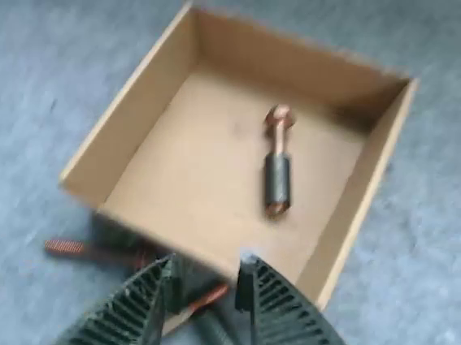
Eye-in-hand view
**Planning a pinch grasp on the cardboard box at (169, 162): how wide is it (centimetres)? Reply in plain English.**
Around 15.3 cm, I'd say.

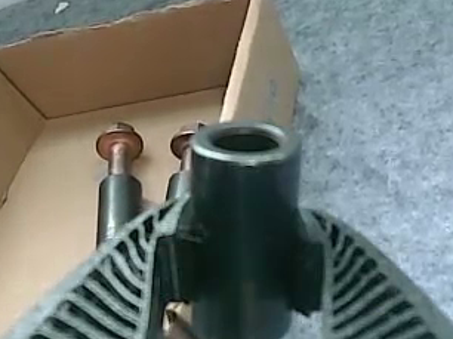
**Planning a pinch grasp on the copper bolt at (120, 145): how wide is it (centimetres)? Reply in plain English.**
Around 1.8 cm, I'd say.

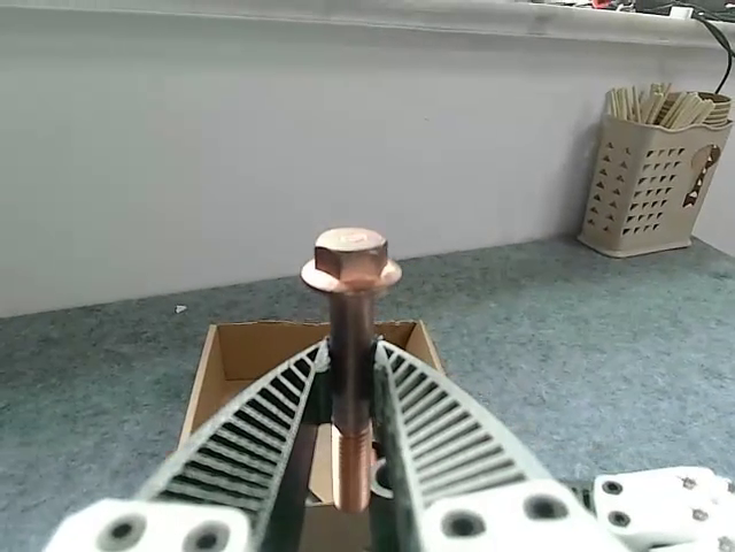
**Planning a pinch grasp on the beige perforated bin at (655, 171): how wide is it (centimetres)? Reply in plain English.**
Around 14.6 cm, I'd say.

